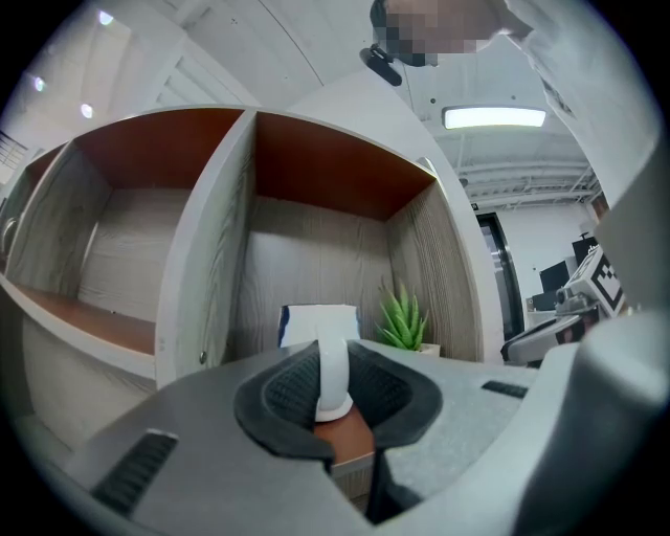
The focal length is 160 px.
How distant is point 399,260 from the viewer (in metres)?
0.261

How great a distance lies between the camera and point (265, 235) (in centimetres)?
21.6

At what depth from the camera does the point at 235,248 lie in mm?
154

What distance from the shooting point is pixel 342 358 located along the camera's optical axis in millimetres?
92

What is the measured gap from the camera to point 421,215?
220mm

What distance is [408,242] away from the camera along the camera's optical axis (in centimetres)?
24.3

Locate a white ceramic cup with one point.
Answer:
(305, 322)

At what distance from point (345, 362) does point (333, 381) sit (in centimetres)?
1.7

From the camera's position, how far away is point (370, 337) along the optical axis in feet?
0.743

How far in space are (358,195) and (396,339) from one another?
0.687 ft

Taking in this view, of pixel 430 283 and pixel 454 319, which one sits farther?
pixel 430 283

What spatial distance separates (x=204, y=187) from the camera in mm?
75

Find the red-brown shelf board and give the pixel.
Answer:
[342,441]

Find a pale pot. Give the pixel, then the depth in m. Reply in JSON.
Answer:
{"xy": [431, 350], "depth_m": 0.139}

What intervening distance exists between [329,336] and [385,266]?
0.206 metres

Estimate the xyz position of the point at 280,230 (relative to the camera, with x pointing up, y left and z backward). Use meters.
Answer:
(0.051, 0.080, -0.225)

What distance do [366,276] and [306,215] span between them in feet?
0.464

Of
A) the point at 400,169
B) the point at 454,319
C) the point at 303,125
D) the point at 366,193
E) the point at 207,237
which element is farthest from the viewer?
the point at 366,193

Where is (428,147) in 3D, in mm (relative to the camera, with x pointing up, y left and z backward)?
(346, -279, -357)

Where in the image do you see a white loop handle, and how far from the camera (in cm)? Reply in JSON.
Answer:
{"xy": [333, 378], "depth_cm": 9.2}

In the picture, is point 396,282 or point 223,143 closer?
point 223,143
